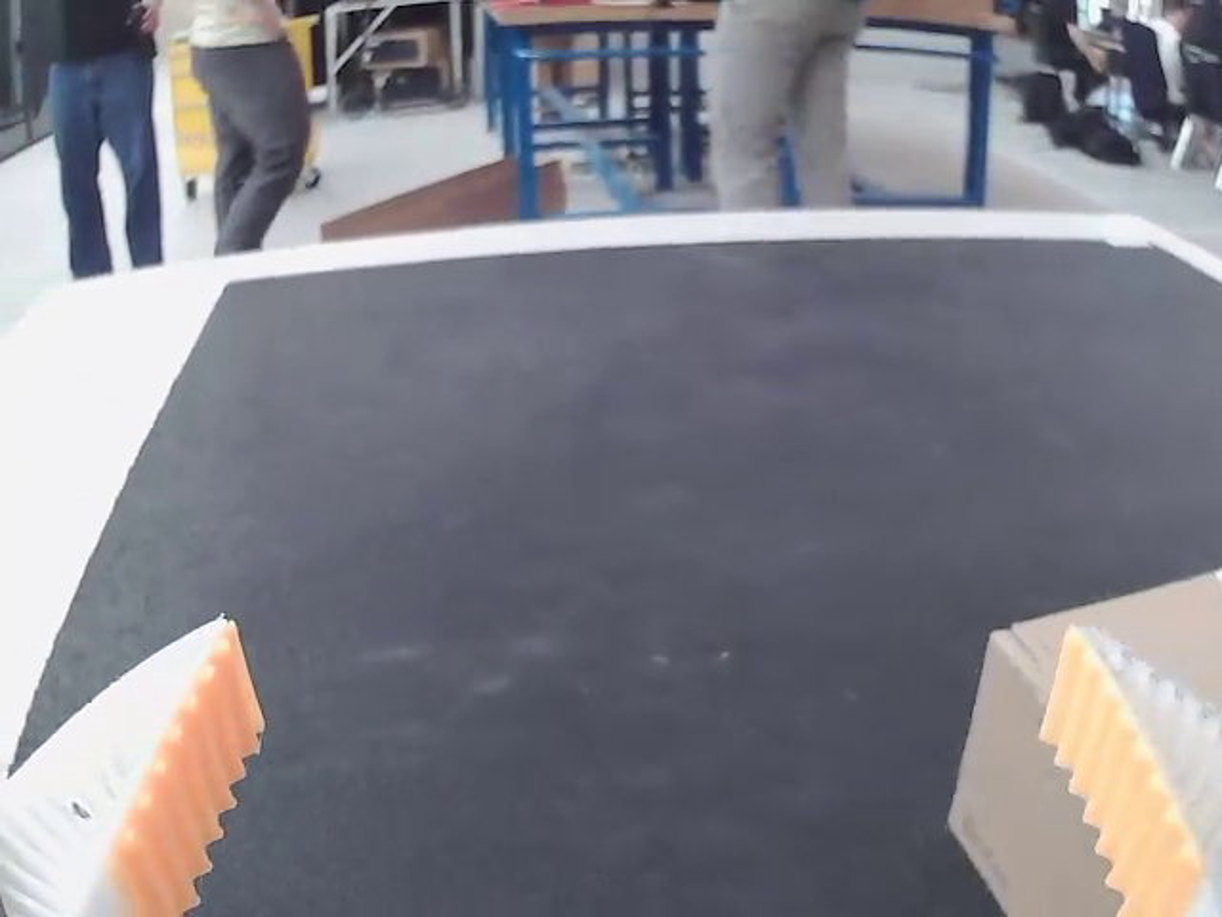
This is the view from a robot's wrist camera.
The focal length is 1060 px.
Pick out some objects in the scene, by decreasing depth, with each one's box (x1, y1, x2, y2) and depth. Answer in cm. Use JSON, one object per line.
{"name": "black backpack", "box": [1022, 73, 1067, 124], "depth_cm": 539.5}
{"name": "brown cardboard box", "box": [376, 27, 449, 69], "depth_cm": 537.6}
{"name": "black backpack", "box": [1046, 107, 1142, 166], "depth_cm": 504.4}
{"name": "black chair", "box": [1119, 21, 1184, 151], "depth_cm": 497.6}
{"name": "yellow cart", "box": [170, 15, 321, 201], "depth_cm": 383.4}
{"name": "brown cardboard box", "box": [949, 575, 1222, 917], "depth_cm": 29.9}

